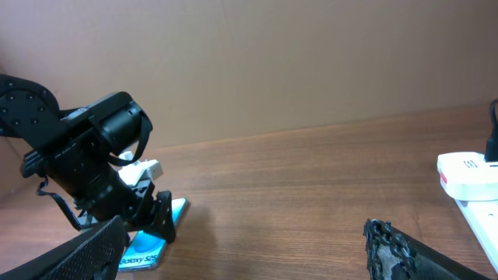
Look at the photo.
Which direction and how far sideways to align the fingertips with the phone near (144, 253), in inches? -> The left/right gap between the gripper fingers and the phone near (144, 253) measures 5.8 inches to the left.
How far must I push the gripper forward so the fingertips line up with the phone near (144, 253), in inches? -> Looking down the gripper's axis, the fingertips are behind the phone near (144, 253) by 7.3 inches.
